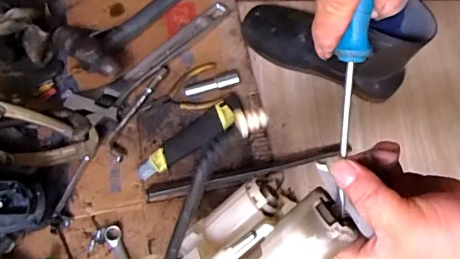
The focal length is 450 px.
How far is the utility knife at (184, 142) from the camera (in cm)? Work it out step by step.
Opposite edges: (139, 176), (240, 102)
True span across the line of sight ~ 16.8 cm
Span in pixels = sqrt((240 - 139)**2 + (176 - 102)**2) = 125 px
Distance from the camera = focal length * true span / span in pixels = 450 * 16.8 / 125 = 60.5 cm
